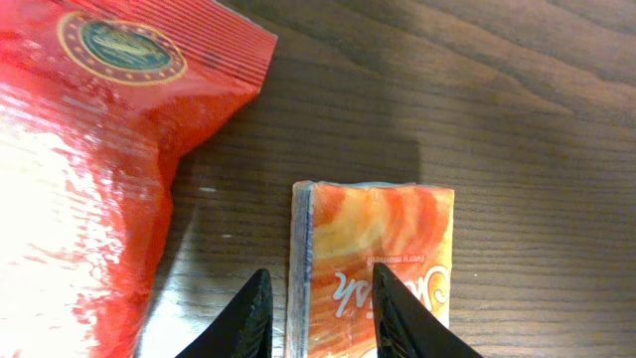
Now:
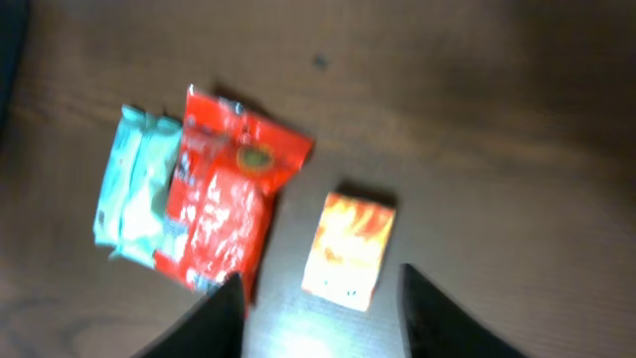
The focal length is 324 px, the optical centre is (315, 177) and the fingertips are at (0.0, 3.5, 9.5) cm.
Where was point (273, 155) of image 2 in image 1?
[183, 50]
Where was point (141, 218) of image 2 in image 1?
out of view
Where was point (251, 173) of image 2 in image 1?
[119, 85]
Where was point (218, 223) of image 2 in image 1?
out of view
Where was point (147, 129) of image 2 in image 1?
out of view
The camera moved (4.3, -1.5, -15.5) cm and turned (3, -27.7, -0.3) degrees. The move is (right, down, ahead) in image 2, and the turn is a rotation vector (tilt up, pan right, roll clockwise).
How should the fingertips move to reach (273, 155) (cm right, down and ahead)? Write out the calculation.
Same point in image 1: (183, 50)
Lens distortion: small
Without the rotation = (183, 50) rotated by (-3, 27.7, 0.3) degrees = (348, 77)
Parallax in y = 77 - 155 = -78 px
Pixels from centre = 77 - 177 = -100 px
Depth = (focal length * move down - pixels from centre * move ahead) / parallax = (324 * (-1.5) - (-100) * (-15.5)) / (-78) = (-486 - 1550) / (-78) = -2036 / (-78) = 26.1 cm
Right of the camera = (x - centre x) * depth / focal length = (273 - 315) * 26.1 / 324 = -3.4 cm
Down from the camera = (y - centre y) * depth / focal length = (155 - 177) * 26.1 / 324 = -1.8 cm
Offset = (right, down, depth) - fingertips = (-3.4, -1.8, 26.1) - (0.0, 3.5, 9.5) = (-3.4, -5.3, 16.6) cm
Between the fingers? no
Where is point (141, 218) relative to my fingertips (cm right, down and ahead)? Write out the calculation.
Same point in image 1: out of view, so can't triangulate
Depth by eye ~ 27.4 cm
Right of the camera = (x - centre x) * depth / focal length = (141 - 315) * 27.4 / 324 = -14.7 cm
Down from the camera = (y - centre y) * depth / focal length = (218 - 177) * 27.4 / 324 = 3.5 cm
Offset = (right, down, depth) - fingertips = (-14.7, 3.5, 27.4) - (0.0, 3.5, 9.5) = (-14.7, 0.0, 17.9) cm
Between the fingers? no
